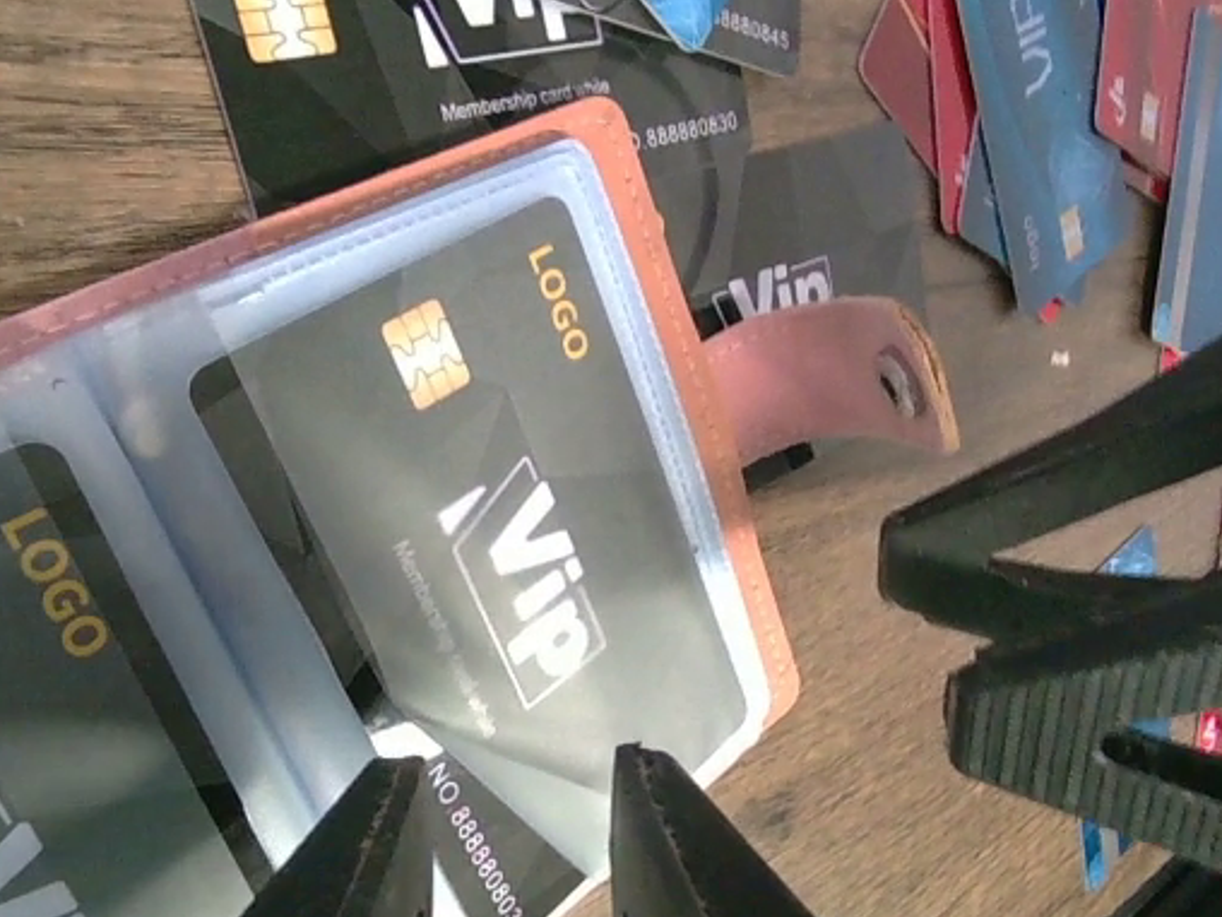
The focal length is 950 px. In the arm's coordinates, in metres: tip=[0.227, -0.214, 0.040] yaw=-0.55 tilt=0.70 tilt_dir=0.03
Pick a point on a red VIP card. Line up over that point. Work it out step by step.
Red VIP card: at (896, 58)
Going straight down, the gripper lands at: (417, 744)
Offset right in the picture ≈ 0.107 m
Offset up in the picture ≈ 0.103 m
Picture right, in the arm's axes = (cos(yaw), sin(yaw)) = (cos(-0.55), sin(-0.55)) = (0.853, -0.523)
Picture up, in the arm's axes = (-sin(yaw), cos(yaw)) = (0.523, 0.853)
Move = offset right × picture right + offset up × picture up = 0.107 × (0.853, -0.523) + 0.103 × (0.523, 0.853) = (0.145, 0.032) m
Goal = tip + move = (0.227, -0.214) + (0.145, 0.032) = (0.372, -0.182) m
Length of the move = √(0.145² + 0.032²) = 0.148 m
Already lined up (within 0.02 m)? 0.148 ≥ 0.02, so no
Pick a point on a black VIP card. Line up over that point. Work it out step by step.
Black VIP card: at (359, 61)
Going straight down, the gripper lands at: (417, 744)
Offset right in the picture ≈ -0.001 m
Offset up in the picture ≈ 0.082 m
Picture right, in the arm's axes = (cos(yaw), sin(yaw)) = (cos(-0.55), sin(-0.55)) = (0.853, -0.523)
Picture up, in the arm's axes = (-sin(yaw), cos(yaw)) = (0.523, 0.853)
Move = offset right × picture right + offset up × picture up = -0.001 × (0.853, -0.523) + 0.082 × (0.523, 0.853) = (0.042, 0.070) m
Goal = tip + move = (0.227, -0.214) + (0.042, 0.070) = (0.269, -0.144) m
Length of the move = √(0.042² + 0.070²) = 0.082 m
Already lined up (within 0.02 m)? 0.082 ≥ 0.02, so no
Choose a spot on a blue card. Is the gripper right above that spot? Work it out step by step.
Blue card: at (1215, 181)
Going straight down, the gripper lands at: (417, 744)
Offset right in the picture ≈ 0.250 m
Offset up in the picture ≈ 0.098 m
Picture right, in the arm's axes = (cos(yaw), sin(yaw)) = (cos(-0.55), sin(-0.55)) = (0.853, -0.523)
Picture up, in the arm's axes = (-sin(yaw), cos(yaw)) = (0.523, 0.853)
Move = offset right × picture right + offset up × picture up = 0.250 × (0.853, -0.523) + 0.098 × (0.523, 0.853) = (0.265, -0.047) m
Goal = tip + move = (0.227, -0.214) + (0.265, -0.047) = (0.492, -0.261) m
Length of the move = √(0.265² + (-0.047)²) = 0.269 m
Lined up (within 0.02 m)? 0.269 ≥ 0.02, so no
